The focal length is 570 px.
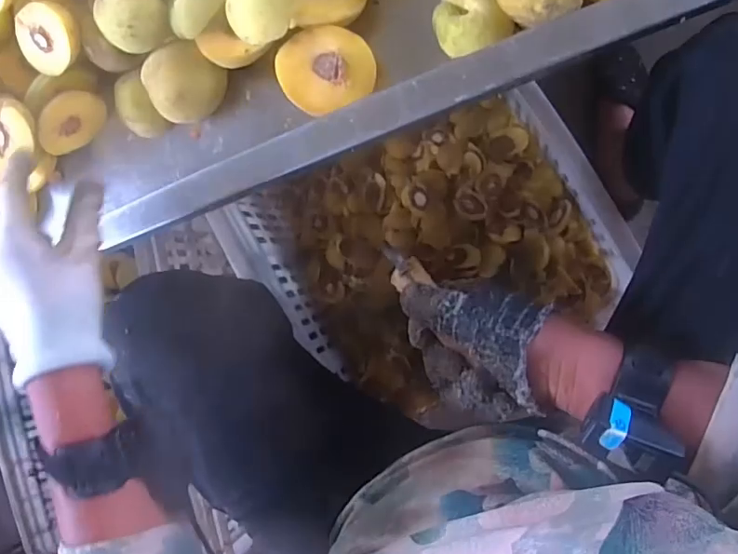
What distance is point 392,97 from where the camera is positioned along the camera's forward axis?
0.345 m

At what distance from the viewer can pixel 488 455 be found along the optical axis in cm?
36.8

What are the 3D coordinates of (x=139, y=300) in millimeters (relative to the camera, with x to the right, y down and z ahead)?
(-177, 20, 418)

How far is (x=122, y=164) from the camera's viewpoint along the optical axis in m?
0.460

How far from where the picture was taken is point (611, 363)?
1.088 ft

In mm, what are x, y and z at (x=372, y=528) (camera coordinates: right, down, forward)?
(11, 177, 380)

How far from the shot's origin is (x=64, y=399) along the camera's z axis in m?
0.297

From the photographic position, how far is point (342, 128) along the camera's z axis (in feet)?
1.158

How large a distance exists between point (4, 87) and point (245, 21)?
27.0 centimetres

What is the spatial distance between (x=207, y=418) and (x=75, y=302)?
0.163 metres

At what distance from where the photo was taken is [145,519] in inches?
12.89

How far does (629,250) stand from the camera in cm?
47.7

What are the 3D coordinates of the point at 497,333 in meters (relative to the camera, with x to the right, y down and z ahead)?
(0.081, 0.035, 0.349)

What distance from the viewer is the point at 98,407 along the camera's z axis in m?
0.309

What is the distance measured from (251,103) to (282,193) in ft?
0.913

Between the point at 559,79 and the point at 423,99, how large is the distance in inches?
16.75
